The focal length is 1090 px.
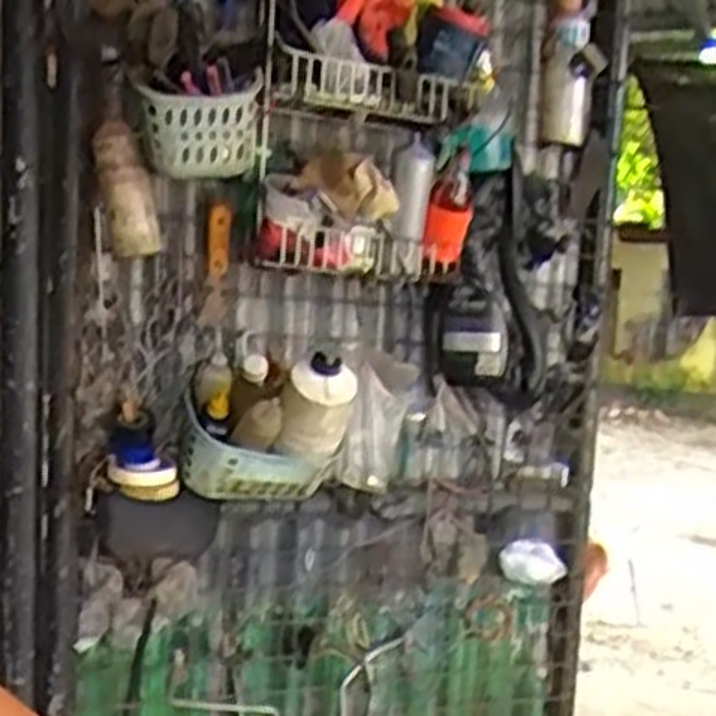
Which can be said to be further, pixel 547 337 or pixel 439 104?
pixel 547 337

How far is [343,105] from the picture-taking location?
1437mm

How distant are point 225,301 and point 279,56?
1.115ft

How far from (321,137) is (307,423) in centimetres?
44.4

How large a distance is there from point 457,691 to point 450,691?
0.015m

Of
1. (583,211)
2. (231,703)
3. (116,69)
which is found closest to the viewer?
(116,69)

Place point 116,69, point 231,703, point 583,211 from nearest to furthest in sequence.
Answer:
point 116,69 → point 231,703 → point 583,211

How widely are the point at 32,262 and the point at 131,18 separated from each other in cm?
34.6

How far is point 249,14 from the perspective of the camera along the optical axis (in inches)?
57.29

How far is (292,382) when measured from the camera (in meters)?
1.410

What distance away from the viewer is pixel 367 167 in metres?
1.475

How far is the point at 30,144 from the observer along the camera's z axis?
4.743ft

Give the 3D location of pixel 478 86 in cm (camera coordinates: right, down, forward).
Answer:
(16.4, -36.7, 150.1)

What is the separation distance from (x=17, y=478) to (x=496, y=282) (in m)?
0.741

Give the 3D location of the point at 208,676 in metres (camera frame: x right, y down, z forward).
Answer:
(-0.218, 0.466, 1.575)

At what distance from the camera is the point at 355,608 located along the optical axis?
65.14 inches

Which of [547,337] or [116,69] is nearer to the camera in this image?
[116,69]

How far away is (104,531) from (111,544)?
22 mm

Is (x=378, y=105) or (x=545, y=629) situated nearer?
(x=378, y=105)

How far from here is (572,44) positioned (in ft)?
5.433

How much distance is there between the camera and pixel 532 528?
1.786 meters

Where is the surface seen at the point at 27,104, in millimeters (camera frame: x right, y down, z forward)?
(-426, -326, 1443)

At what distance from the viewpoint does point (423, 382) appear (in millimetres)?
1674
